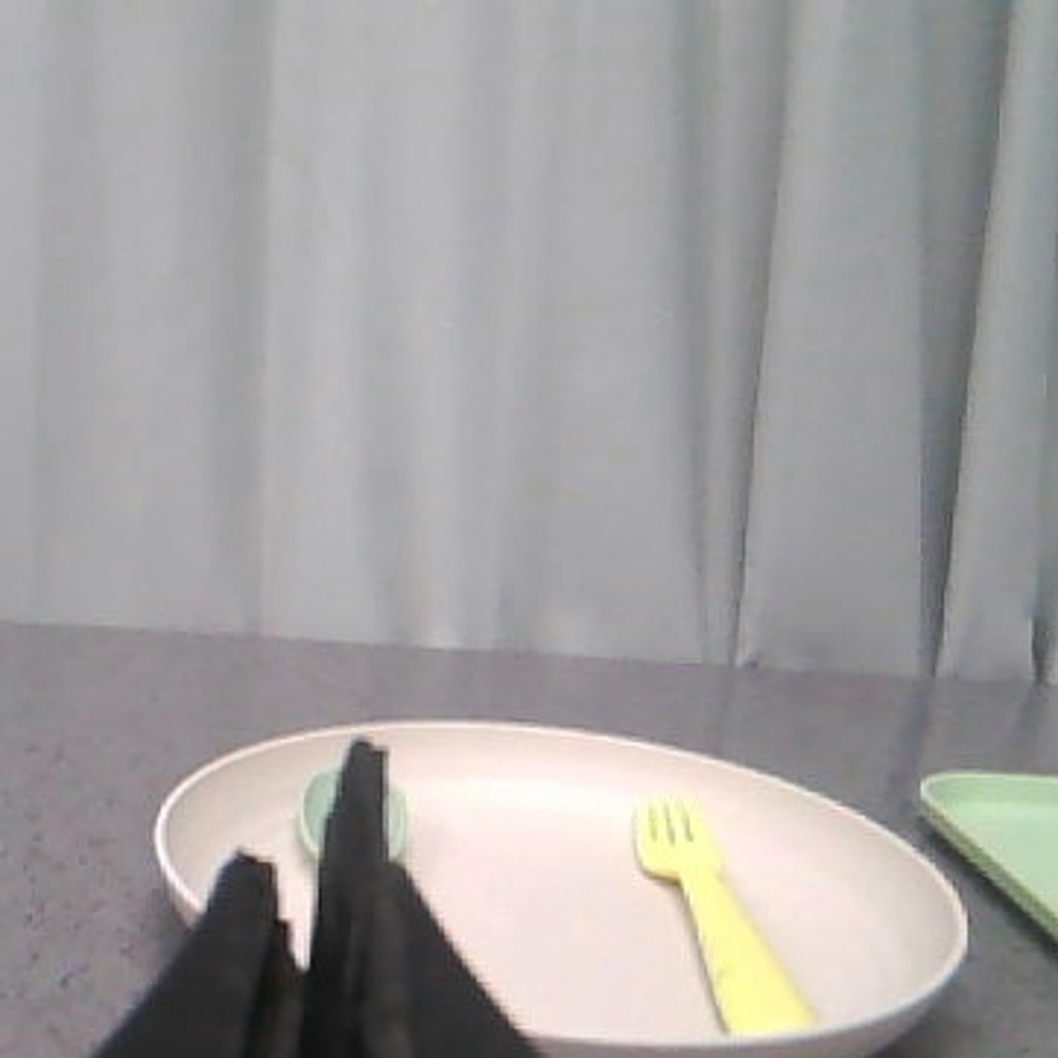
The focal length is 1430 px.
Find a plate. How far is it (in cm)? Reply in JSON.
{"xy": [577, 942], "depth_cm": 41.6}
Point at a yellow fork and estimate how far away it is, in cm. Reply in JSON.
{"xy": [758, 1001], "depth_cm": 36.3}
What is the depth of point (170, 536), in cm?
76.8
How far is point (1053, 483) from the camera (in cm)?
77.7
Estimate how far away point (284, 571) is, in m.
0.775
